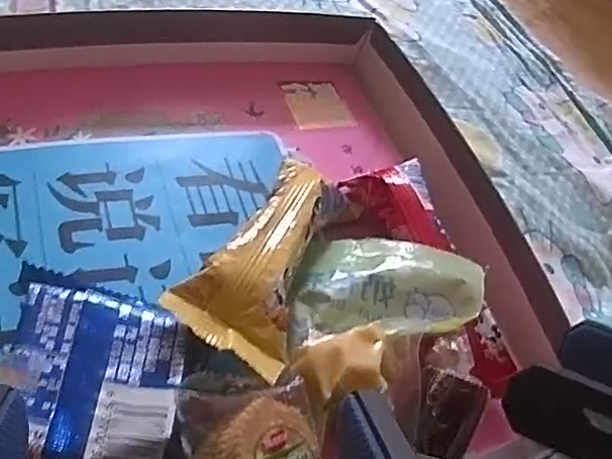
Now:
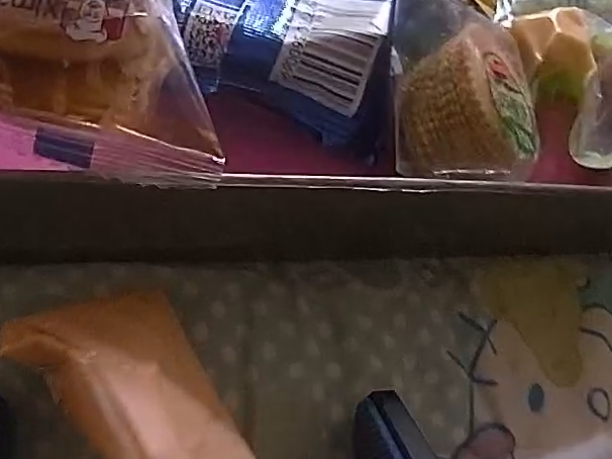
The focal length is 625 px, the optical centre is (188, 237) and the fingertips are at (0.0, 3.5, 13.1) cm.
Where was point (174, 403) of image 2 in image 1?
out of view
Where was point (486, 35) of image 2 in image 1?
[266, 408]
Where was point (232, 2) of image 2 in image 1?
[41, 415]
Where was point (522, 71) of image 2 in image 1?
[310, 413]
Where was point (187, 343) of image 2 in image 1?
out of view
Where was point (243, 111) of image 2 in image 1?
out of view
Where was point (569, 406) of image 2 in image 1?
out of view
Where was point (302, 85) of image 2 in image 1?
out of view
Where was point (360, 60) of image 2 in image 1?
[151, 457]
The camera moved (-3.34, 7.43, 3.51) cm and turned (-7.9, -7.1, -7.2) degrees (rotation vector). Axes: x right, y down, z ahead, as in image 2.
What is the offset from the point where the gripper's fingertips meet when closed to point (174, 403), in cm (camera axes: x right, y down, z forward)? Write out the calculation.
Same point in image 1: out of view, so can't triangulate
Estimated depth ≈ 10.2 cm
Right of the camera = (x - centre x) × depth / focal length = (174 - 188) × 10.2 / 625 = -0.2 cm
Down from the camera = (y - centre y) × depth / focal length = (403 - 237) × 10.2 / 625 = 2.7 cm
From the fingertips = (right, down, depth) - fingertips = (-0.2, 2.7, 10.2) - (0.0, 3.5, 13.1) = (-0.2, -0.8, -2.9) cm
If I closed now, would that point be between the fingertips? maybe
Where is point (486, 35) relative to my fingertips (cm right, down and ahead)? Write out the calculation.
Same point in image 1: (266, 408)
Lens distortion: too large to triangulate
Estimated depth ≈ 12.8 cm
Right of the camera ≈ 6.9 cm
Down from the camera ≈ -4.7 cm
From the fingertips = (right, down, depth) - fingertips = (6.9, -4.7, 12.8) - (0.0, 3.5, 13.1) = (6.9, -8.2, -0.3) cm
If I closed now, would that point be between the fingertips? no
